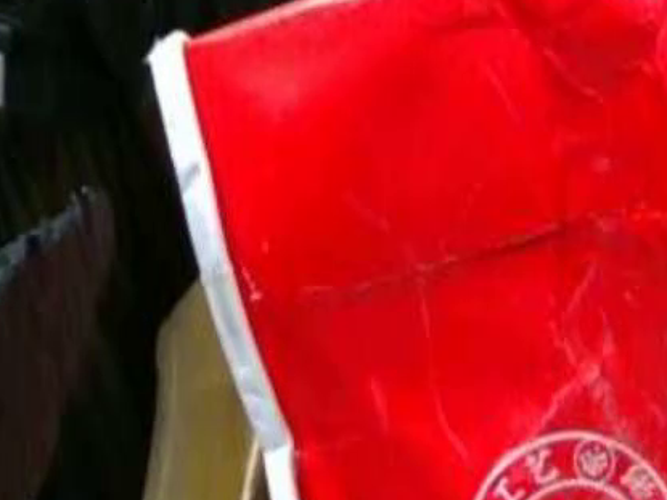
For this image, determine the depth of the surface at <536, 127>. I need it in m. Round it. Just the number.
0.11
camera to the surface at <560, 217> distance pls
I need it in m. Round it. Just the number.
0.11
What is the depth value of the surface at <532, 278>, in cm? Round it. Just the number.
11
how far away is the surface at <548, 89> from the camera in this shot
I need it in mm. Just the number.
111
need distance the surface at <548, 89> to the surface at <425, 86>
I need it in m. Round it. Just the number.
0.02
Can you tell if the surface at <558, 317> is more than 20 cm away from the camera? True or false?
False.
